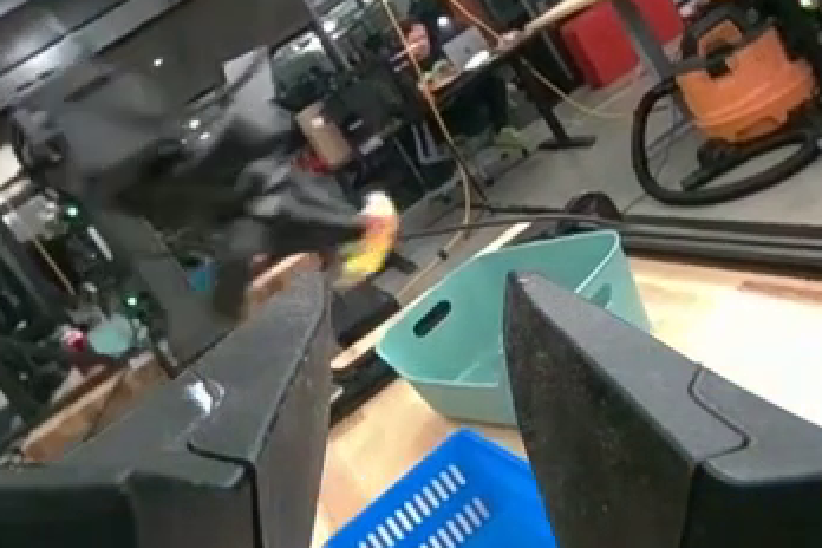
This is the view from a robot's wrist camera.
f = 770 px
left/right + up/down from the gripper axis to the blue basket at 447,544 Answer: right: 4.0 cm, then down: 30.6 cm
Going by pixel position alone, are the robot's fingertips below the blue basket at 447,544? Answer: no
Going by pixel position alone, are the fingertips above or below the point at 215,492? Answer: above
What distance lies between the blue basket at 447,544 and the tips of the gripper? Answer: 40.0 cm
